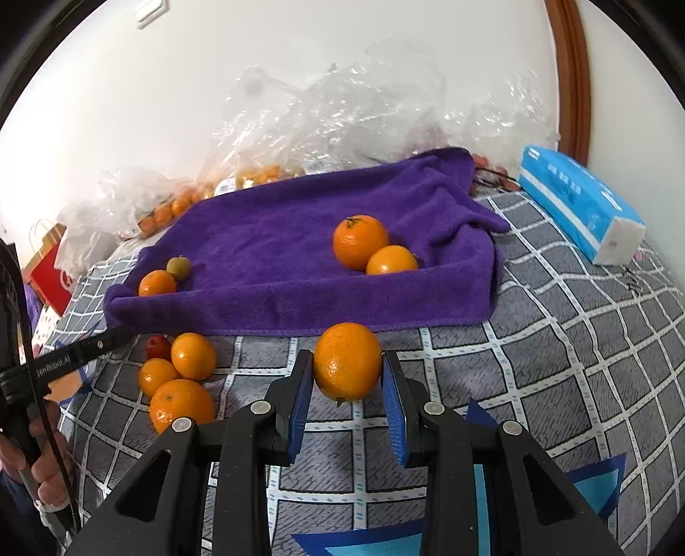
- Distance between the orange located at 348,352 and the purple towel located at 267,275 please
- The estimated distance from the purple towel located at 267,275 to the orange located at 348,352 is 0.140 m.
- Which sits further from the lens, the small red fruit located at 158,346 or the purple towel located at 267,275?
- Of the two, the purple towel located at 267,275 and the small red fruit located at 158,346, the farther is the purple towel.
- What's the minimum gripper opening that fits around the orange located at 348,352?
- The breadth of the orange located at 348,352 is about 0.029 m.
